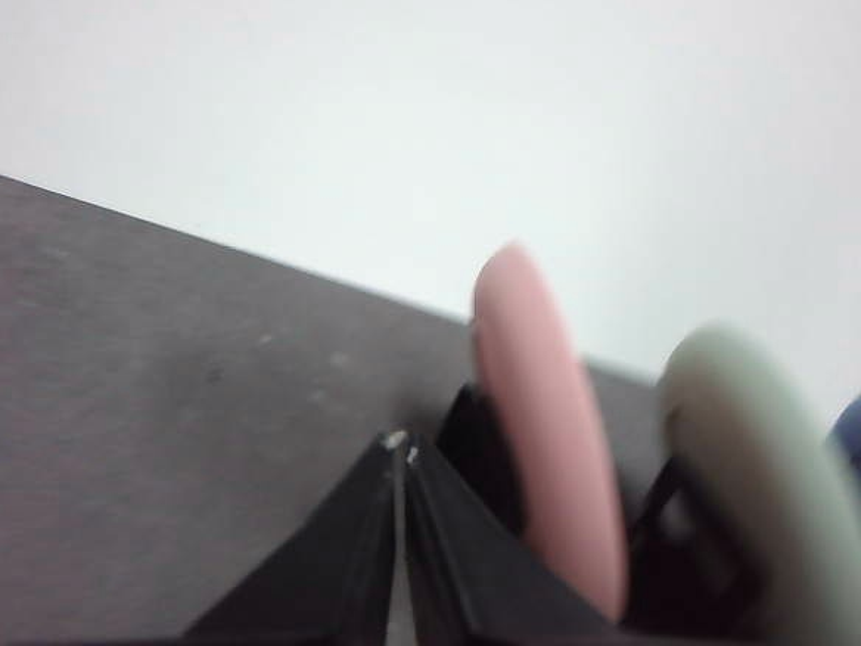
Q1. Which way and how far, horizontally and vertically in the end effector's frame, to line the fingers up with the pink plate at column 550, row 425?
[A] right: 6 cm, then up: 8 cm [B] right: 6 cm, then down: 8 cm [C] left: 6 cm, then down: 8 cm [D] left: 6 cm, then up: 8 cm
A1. B

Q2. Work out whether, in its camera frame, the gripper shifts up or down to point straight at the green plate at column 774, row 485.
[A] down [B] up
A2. A

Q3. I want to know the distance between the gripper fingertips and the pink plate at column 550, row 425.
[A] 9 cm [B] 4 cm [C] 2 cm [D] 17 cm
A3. D

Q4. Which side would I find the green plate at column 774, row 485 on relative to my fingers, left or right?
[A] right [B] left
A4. A

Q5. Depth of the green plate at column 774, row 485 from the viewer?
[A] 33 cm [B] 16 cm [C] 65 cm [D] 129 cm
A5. A

